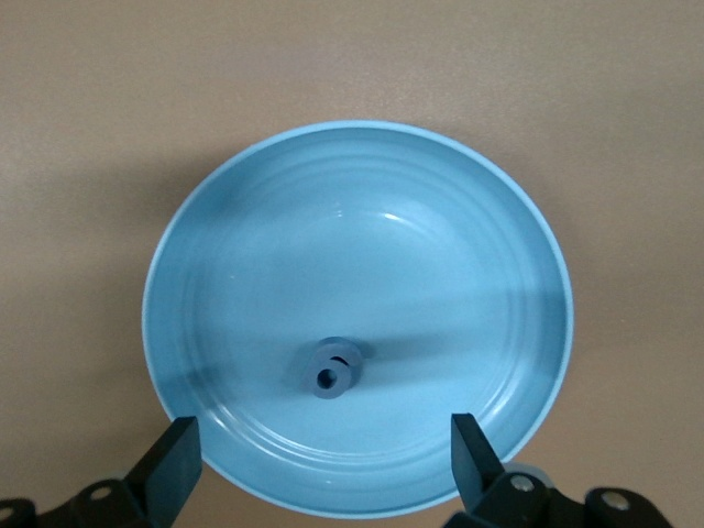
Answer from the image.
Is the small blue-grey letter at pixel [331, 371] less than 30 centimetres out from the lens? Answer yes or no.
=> Yes
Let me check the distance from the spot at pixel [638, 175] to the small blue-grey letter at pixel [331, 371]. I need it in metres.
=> 0.176 metres
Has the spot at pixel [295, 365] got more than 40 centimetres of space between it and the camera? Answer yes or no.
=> No
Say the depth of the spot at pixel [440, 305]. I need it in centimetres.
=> 21.1 centimetres
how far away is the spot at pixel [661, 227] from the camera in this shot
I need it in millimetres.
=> 206 millimetres
